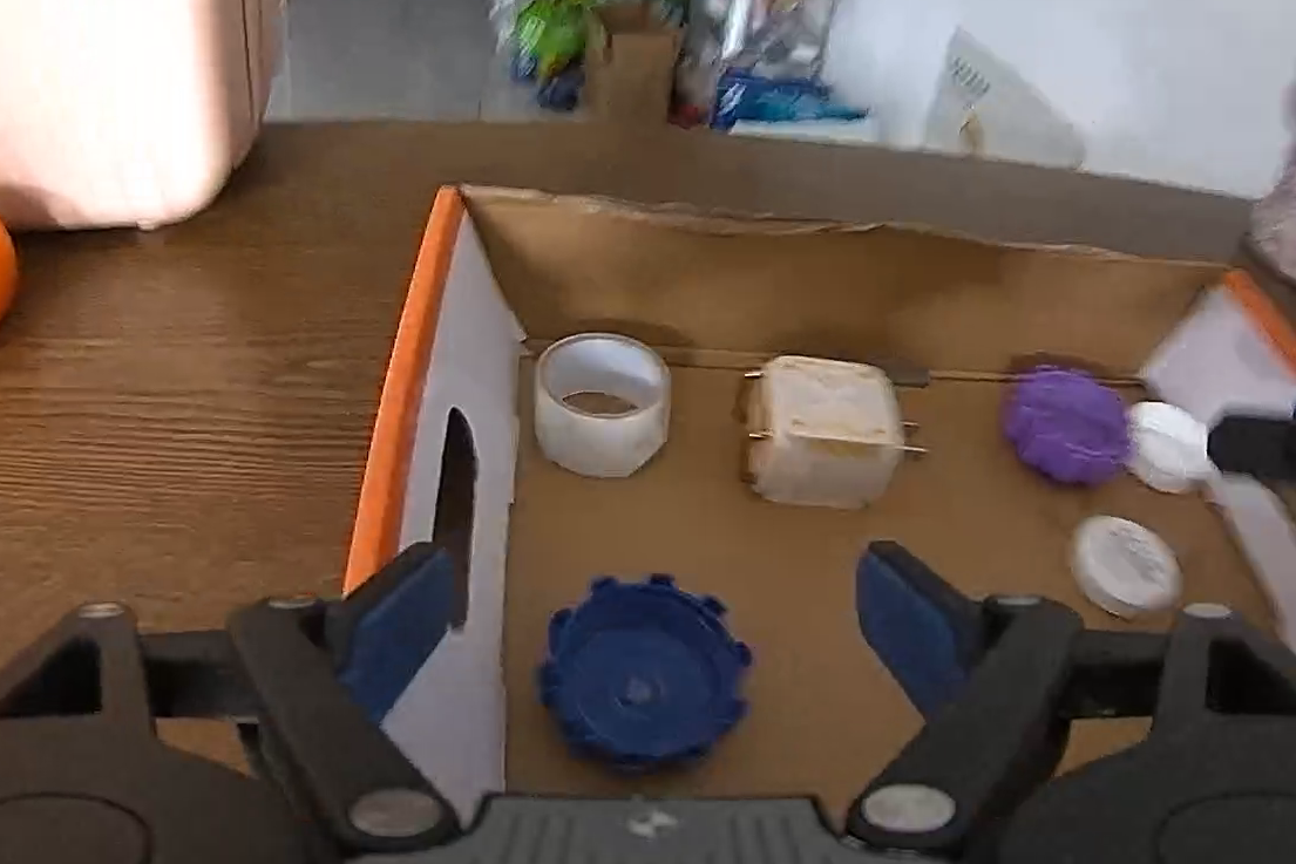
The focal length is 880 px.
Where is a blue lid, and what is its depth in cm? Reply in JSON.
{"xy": [644, 668], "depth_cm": 22.0}
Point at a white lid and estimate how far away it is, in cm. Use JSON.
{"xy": [1126, 567], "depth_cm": 26.5}
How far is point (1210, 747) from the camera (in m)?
0.056
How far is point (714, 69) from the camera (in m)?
1.952
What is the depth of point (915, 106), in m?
1.557
